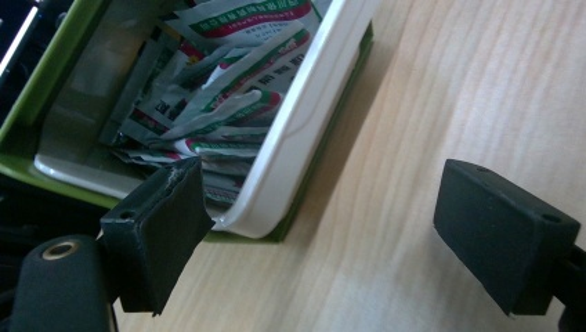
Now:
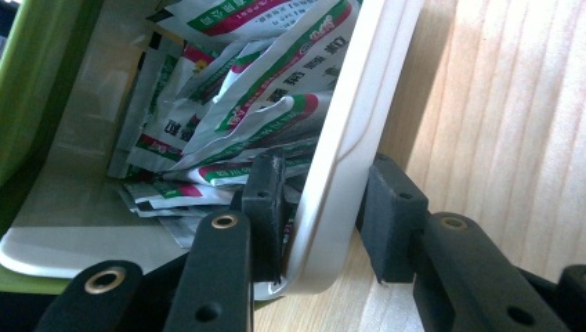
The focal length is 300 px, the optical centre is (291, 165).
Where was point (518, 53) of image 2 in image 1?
[435, 82]
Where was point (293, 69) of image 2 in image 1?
[266, 72]
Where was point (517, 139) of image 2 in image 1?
[425, 142]
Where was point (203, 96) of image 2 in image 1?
[192, 85]
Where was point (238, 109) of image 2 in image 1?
[220, 97]
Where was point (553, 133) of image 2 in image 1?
[447, 139]
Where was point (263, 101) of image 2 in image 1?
[240, 93]
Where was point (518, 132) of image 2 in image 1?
[427, 137]
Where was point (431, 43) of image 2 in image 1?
[379, 68]
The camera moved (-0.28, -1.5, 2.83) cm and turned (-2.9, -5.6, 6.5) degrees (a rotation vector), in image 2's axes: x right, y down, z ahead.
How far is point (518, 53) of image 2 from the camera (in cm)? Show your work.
In image 1: (435, 82)
Lens distortion: small
Without the rotation = (435, 82) rotated by (2.9, 5.6, -6.5) degrees = (464, 42)
Shift in x = 464 - 518 = -54 px
Pixels from centre = 464 - 291 = 173 px
Depth = (focal length · move right - pixels from centre · move ahead) / shift = (300 · (-0.28) - 173 · 2.83) / (-54) = (-84 - 489.59) / (-54) = -573.59 / (-54) = 10.6 cm
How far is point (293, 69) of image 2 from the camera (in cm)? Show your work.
In image 1: (266, 72)
Lens distortion: small
Without the rotation = (266, 72) rotated by (2.9, 5.6, -6.5) degrees = (284, 57)
Shift in y = 57 - 69 = -12 px
Pixels from centre = 57 - 165 = -108 px
Depth = (focal length · move down - pixels from centre · move ahead) / shift = (300 · (-1.5) - (-108) · 2.83) / (-12) = (-450 - (-305.64)) / (-12) = -144.36 / (-12) = 12.0 cm
